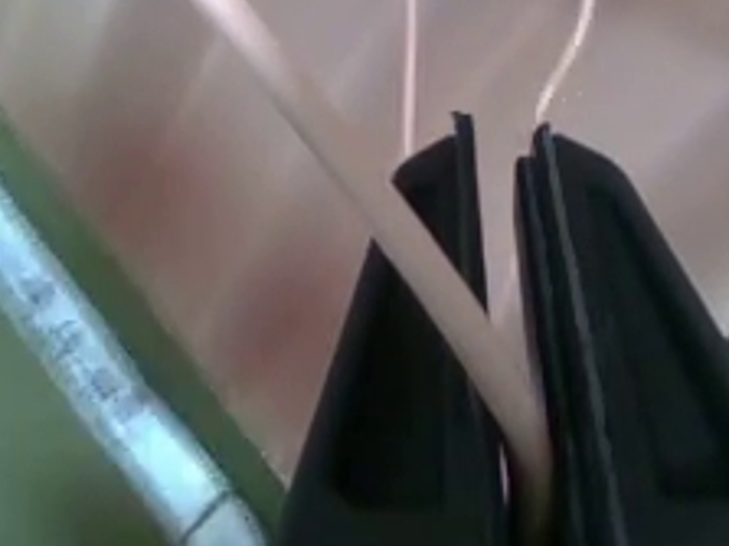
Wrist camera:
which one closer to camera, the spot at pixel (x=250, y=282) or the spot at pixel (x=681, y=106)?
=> The spot at pixel (x=681, y=106)
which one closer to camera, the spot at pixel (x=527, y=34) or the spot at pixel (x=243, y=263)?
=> The spot at pixel (x=527, y=34)
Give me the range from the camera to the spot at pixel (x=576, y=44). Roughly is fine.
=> ~730 millimetres
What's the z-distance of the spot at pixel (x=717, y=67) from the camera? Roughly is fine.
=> ~722 millimetres
